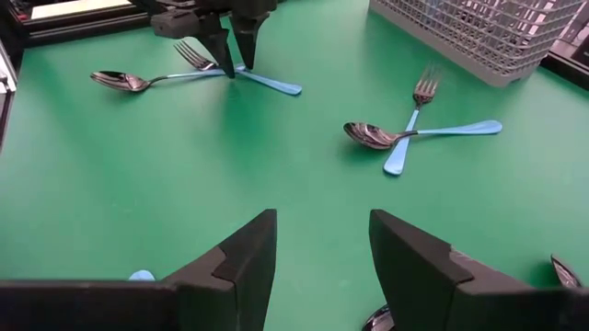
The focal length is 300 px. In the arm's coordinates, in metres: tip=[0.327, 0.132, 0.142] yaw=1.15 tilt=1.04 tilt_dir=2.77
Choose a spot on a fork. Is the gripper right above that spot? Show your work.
Fork: at (189, 50)
Where the gripper would land: (323, 315)
Error right in the picture ≈ -0.187 m
Error up in the picture ≈ 0.372 m
Picture right, in the arm's axes = (cos(yaw), sin(yaw)) = (cos(1.15), sin(1.15)) = (0.408, 0.913)
Picture up, in the arm's axes = (-sin(yaw), cos(yaw)) = (-0.913, 0.408)
Move = error right × picture right + error up × picture up = -0.187 × (0.408, 0.913) + 0.372 × (-0.913, 0.408) = (-0.416, -0.019) m
Goal = tip + move = (0.327, 0.132) + (-0.416, -0.019) = (-0.089, 0.113) m
Length of the move = √((-0.416)² + (-0.019)²) = 0.416 m
Lined up (within 0.02 m)? 0.416 ≥ 0.02, so no
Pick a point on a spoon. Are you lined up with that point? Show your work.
Spoon: at (121, 81)
Where the gripper would land: (323, 315)
Error right in the picture ≈ -0.246 m
Error up in the picture ≈ 0.270 m
Picture right, in the arm's axes = (cos(yaw), sin(yaw)) = (cos(1.15), sin(1.15)) = (0.408, 0.913)
Picture up, in the arm's axes = (-sin(yaw), cos(yaw)) = (-0.913, 0.408)
Move = error right × picture right + error up × picture up = -0.246 × (0.408, 0.913) + 0.270 × (-0.913, 0.408) = (-0.347, -0.114) m
Goal = tip + move = (0.327, 0.132) + (-0.347, -0.114) = (-0.020, 0.018) m
Length of the move = √((-0.347)² + (-0.114)²) = 0.365 m
Lined up (within 0.02 m)? 0.365 ≥ 0.02, so no
